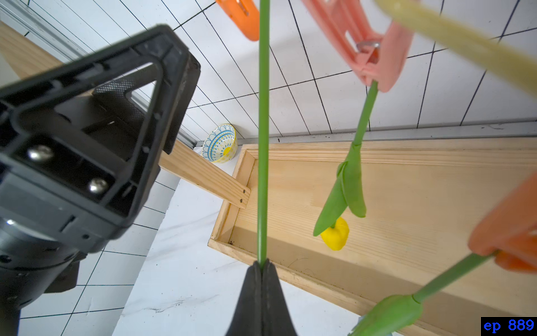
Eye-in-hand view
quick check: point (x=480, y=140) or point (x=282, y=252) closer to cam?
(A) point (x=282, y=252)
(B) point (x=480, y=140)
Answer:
(B)
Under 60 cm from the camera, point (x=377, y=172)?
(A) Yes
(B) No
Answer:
(A)
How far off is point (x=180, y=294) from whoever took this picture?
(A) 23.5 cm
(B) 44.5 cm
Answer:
(B)
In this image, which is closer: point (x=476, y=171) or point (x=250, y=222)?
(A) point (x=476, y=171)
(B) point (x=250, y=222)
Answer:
(A)
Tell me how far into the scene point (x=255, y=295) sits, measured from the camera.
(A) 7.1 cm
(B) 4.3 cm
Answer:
(A)
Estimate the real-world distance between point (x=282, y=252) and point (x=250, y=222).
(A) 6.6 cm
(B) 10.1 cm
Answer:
(B)
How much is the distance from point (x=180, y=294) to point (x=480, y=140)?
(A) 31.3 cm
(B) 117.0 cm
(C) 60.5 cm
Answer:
(C)
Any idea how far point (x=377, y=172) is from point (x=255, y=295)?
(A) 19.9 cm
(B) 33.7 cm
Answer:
(B)
